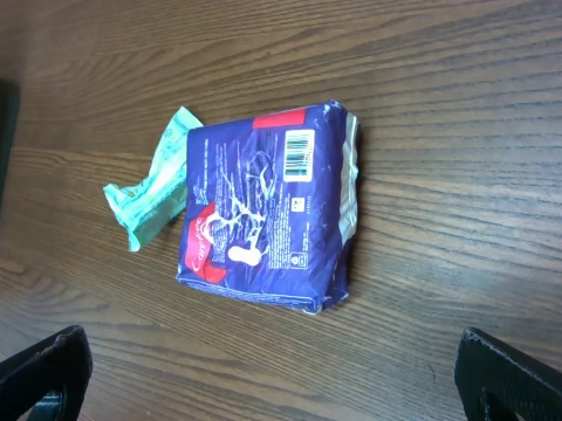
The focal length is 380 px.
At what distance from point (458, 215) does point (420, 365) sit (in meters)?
0.099

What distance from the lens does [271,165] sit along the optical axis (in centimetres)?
24.6

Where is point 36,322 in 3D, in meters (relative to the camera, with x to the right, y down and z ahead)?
(-0.310, 0.142, 0.469)

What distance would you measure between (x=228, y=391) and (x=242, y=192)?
17.4cm

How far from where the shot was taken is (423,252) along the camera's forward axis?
25.3 cm

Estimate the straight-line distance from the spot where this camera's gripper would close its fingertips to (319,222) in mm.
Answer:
138

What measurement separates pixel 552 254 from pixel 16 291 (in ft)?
1.944

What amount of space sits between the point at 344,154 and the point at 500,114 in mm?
100

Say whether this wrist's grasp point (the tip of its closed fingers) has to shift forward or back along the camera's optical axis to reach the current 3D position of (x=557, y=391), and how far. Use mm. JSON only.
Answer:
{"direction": "back", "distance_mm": 30}

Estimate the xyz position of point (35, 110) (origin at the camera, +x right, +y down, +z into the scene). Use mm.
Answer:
(-357, -146, 537)

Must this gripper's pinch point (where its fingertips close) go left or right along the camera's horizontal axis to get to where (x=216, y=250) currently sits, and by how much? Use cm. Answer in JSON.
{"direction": "left", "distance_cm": 4.3}

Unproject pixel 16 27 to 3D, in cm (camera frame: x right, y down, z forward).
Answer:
(-43.4, -30.1, 60.4)

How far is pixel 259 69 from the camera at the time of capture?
340 mm

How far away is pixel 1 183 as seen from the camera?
554 mm

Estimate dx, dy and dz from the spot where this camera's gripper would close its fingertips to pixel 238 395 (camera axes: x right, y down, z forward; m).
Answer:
(-0.032, 0.118, 0.215)

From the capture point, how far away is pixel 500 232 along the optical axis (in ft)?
0.763

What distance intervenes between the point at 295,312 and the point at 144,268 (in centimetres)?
17.6

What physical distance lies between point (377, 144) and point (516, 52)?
0.101 meters

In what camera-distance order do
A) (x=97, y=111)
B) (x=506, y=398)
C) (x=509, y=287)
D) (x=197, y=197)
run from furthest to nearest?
(x=97, y=111) > (x=197, y=197) > (x=509, y=287) > (x=506, y=398)

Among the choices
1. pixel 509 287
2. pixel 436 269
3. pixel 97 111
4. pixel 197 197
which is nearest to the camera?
pixel 509 287

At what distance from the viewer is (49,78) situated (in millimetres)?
527

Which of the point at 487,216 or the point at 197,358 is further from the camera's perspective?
the point at 197,358

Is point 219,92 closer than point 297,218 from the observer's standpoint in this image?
No

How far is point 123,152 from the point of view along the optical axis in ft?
1.386

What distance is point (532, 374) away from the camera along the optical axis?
70 millimetres

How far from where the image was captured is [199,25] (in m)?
0.387
